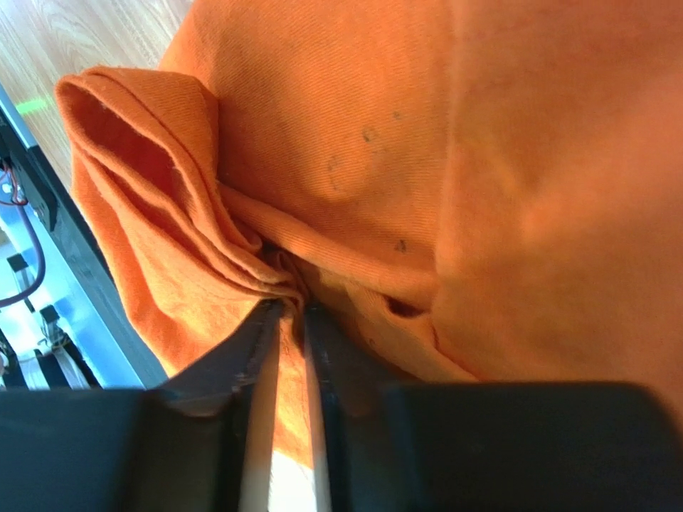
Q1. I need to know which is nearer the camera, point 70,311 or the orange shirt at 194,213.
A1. the orange shirt at 194,213

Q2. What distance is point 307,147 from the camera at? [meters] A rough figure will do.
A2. 0.12 meters

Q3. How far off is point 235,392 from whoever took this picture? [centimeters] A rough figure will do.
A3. 7 centimeters

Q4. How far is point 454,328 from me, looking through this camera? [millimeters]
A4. 105 millimeters

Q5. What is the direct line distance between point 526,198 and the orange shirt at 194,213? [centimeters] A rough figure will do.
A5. 8 centimeters

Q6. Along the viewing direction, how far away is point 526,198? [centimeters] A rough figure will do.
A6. 9 centimeters

